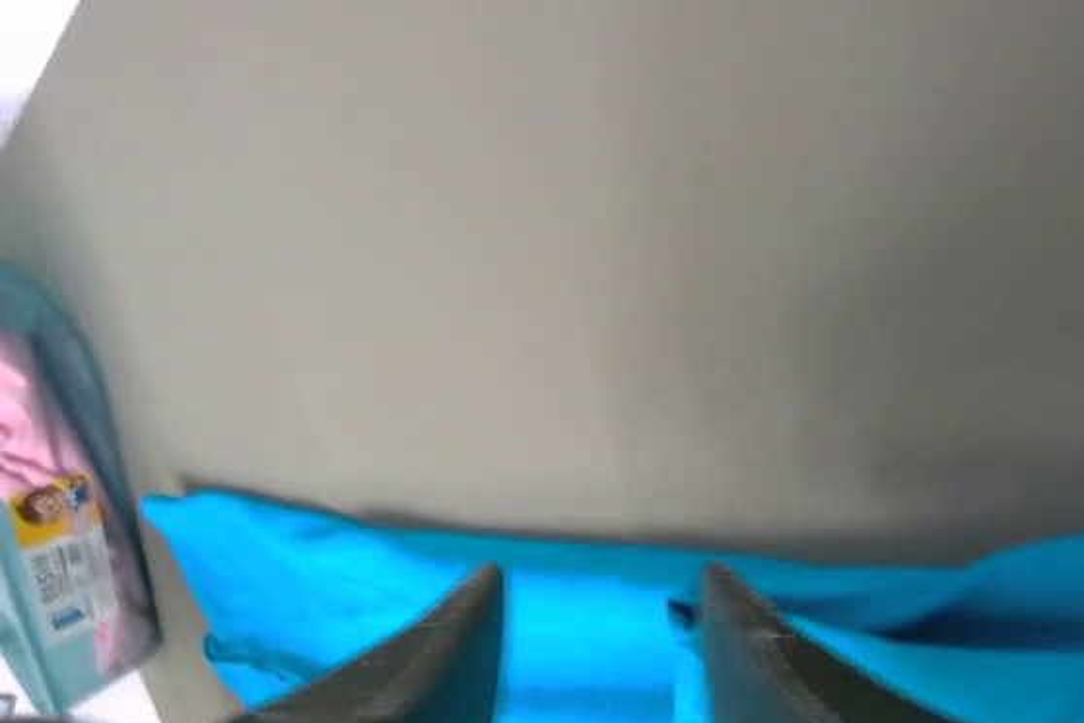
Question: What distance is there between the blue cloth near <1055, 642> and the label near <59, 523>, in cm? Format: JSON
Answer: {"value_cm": 55.8}

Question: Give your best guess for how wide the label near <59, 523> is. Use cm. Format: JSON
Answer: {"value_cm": 5.2}

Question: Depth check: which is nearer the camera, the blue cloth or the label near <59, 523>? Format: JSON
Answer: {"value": "blue cloth"}

